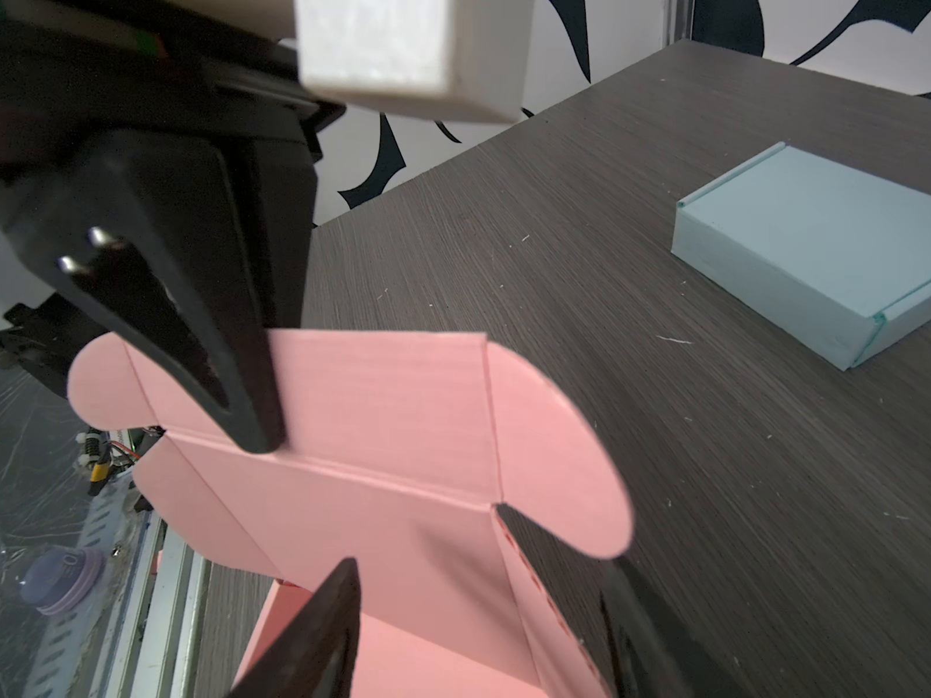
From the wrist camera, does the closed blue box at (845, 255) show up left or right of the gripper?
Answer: I'm going with right.
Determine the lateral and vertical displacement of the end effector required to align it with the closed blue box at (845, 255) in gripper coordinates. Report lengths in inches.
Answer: Move the gripper 8.7 in to the right and 1.2 in up.
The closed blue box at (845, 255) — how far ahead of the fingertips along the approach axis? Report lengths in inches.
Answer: Still 6.8 in.
